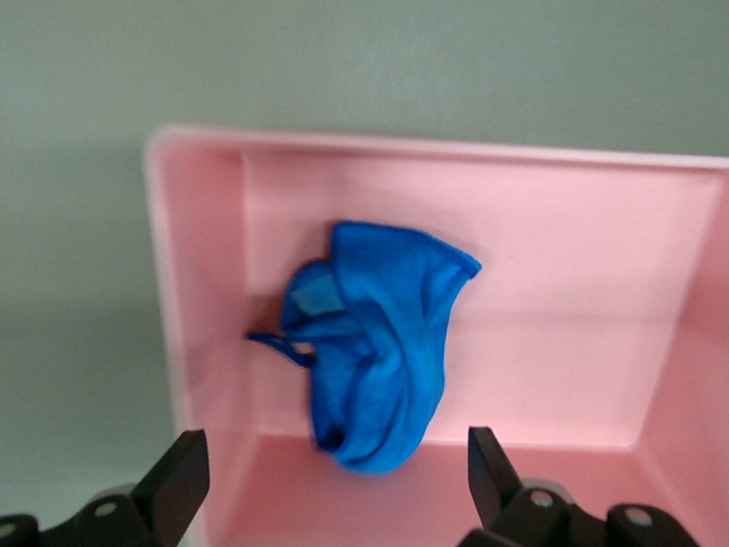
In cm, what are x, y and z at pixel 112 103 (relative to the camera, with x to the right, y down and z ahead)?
(-15.3, -10.3, 26.2)

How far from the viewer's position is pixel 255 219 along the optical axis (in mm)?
286

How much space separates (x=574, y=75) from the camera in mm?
254

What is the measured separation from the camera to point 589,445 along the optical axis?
1.130ft

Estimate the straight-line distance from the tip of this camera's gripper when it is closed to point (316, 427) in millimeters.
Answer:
160

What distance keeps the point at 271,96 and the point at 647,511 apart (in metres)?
0.257

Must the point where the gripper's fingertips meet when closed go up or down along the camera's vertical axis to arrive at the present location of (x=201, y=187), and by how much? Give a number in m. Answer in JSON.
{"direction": "up", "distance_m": 0.103}

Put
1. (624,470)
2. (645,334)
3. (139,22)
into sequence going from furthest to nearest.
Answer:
(624,470), (645,334), (139,22)

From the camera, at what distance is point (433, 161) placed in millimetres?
271

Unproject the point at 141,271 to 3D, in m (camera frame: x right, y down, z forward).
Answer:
(-0.154, -0.002, 0.299)

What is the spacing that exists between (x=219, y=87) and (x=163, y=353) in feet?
0.623

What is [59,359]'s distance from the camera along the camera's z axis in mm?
323

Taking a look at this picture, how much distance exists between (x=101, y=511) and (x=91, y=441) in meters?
0.304

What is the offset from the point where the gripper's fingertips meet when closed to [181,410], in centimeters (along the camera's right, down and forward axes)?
(-8.3, 0.9, 5.8)

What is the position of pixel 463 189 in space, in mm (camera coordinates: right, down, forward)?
(60, -54, 277)

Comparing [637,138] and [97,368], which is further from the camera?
[97,368]

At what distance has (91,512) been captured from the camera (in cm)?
10.2

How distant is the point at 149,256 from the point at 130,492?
21.2cm

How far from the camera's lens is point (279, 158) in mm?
272

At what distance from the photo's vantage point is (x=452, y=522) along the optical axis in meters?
0.285

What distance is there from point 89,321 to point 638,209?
1.250 feet

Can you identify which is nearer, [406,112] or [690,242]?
[406,112]

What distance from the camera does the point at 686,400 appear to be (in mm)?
298

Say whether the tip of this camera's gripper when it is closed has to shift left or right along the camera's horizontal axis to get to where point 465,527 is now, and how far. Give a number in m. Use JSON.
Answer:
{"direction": "right", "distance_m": 0.074}

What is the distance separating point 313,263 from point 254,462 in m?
0.154

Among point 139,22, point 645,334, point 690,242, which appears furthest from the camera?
point 645,334
